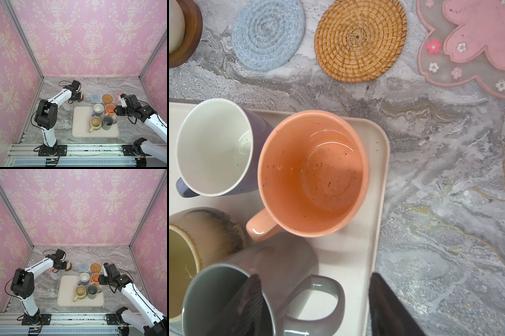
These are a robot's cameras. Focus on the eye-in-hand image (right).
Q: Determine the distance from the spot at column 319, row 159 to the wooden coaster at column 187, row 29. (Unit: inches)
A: 11.0 inches
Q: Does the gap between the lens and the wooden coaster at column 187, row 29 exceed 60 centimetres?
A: no
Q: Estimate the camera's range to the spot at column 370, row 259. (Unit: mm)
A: 239 millimetres
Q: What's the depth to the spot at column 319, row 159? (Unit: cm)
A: 24.7 centimetres
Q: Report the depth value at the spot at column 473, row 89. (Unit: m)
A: 0.236 metres
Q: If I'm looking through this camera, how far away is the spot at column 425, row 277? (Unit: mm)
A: 234 millimetres
